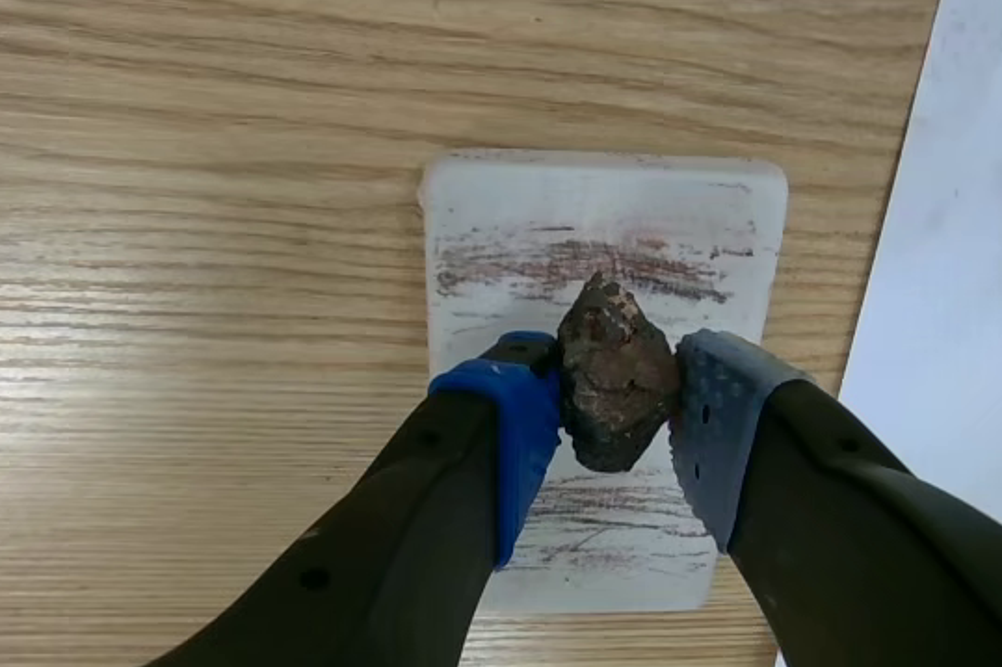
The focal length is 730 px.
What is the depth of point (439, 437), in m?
0.105
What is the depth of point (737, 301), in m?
0.131
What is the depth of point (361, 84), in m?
0.120
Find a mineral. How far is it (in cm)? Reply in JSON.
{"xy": [614, 352], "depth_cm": 13.5}
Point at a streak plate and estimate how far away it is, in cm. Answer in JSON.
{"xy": [599, 264], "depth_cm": 12.7}
